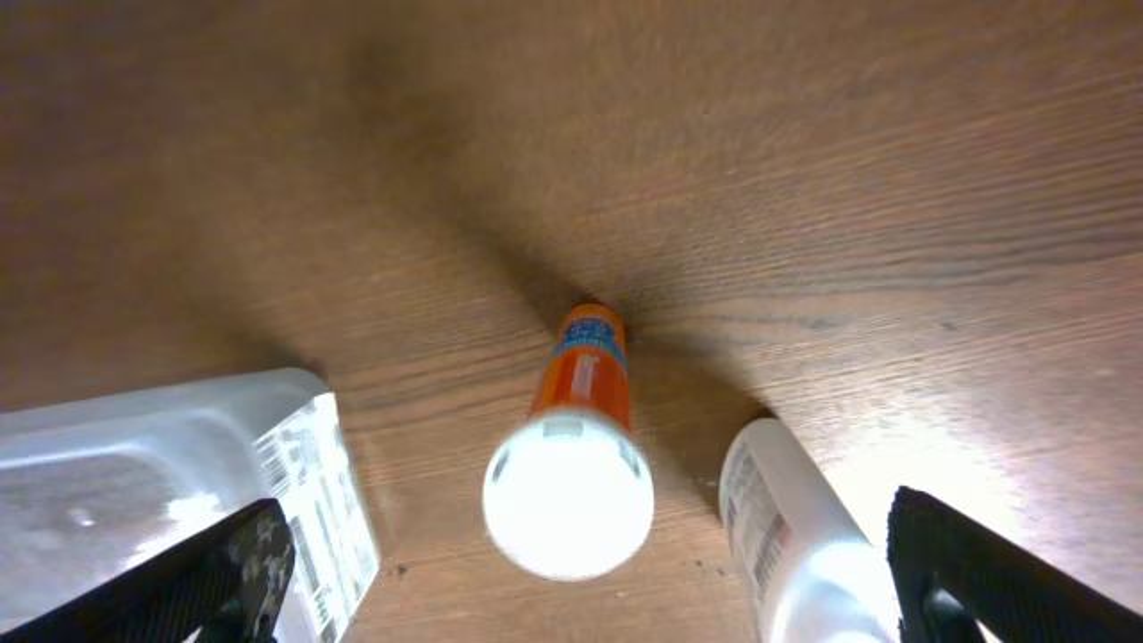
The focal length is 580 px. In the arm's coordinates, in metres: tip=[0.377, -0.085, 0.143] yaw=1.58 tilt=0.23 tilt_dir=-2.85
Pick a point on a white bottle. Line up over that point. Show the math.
White bottle: pixel (811, 565)
Where the gripper would land: (573, 470)
Error right in the image ≈ 0.065 m
Error up in the image ≈ -0.048 m
Image right, in the arm's axes = (cos(yaw), sin(yaw)) = (cos(1.58), sin(1.58)) = (-0.009, 1.000)
Image up, in the arm's axes = (-sin(yaw), cos(yaw)) = (-1.000, -0.009)
Move = error right × image right + error up × image up = 0.065 × (-0.009, 1.000) + (-0.048) × (-1.000, -0.009) = (0.047, 0.065) m
Goal = tip + move = (0.377, -0.085) + (0.047, 0.065) = (0.424, -0.020) m
Length of the move = √(0.047² + 0.065²) = 0.080 m
Lined up already (within 0.02 m)? 0.080 ≥ 0.02, so no
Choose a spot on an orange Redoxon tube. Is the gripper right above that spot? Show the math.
Orange Redoxon tube: pixel (584, 375)
Where the gripper would land: (573, 470)
Error right in the image ≈ 0.000 m
Error up in the image ≈ 0.005 m
Image right, in the arm's axes = (cos(yaw), sin(yaw)) = (cos(1.58), sin(1.58)) = (-0.009, 1.000)
Image up, in the arm's axes = (-sin(yaw), cos(yaw)) = (-1.000, -0.009)
Move = error right × image right + error up × image up = 0.000 × (-0.009, 1.000) + 0.005 × (-1.000, -0.009) = (-0.005, 0.000) m
Goal = tip + move = (0.377, -0.085) + (-0.005, 0.000) = (0.372, -0.085) m
Length of the move = √((-0.005)² + 0.000²) = 0.005 m
Lined up (within 0.02 m)? 0.005 < 0.02, so yes
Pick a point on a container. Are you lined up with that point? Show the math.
Container: pixel (129, 467)
Where the gripper would land: (573, 470)
Error right in the image ≈ -0.226 m
Error up in the image ≈ -0.077 m
Image right, in the arm's axes = (cos(yaw), sin(yaw)) = (cos(1.58), sin(1.58)) = (-0.009, 1.000)
Image up, in the arm's axes = (-sin(yaw), cos(yaw)) = (-1.000, -0.009)
Move = error right × image right + error up × image up = -0.226 × (-0.009, 1.000) + (-0.077) × (-1.000, -0.009) = (0.079, -0.225) m
Goal = tip + move = (0.377, -0.085) + (0.079, -0.225) = (0.456, -0.310) m
Length of the move = √(0.079² + (-0.225)²) = 0.238 m
Lined up (within 0.02 m)? 0.238 ≥ 0.02, so no
